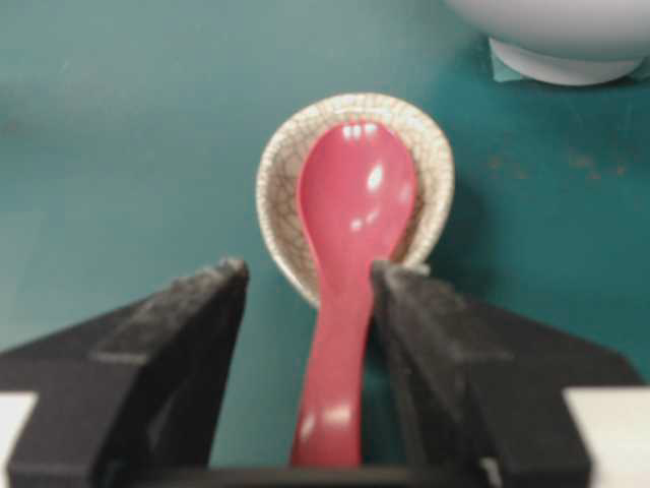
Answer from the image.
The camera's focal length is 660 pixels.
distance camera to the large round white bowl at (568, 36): 21.5 cm
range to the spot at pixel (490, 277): 21.2 cm
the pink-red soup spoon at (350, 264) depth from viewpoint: 19.3 cm
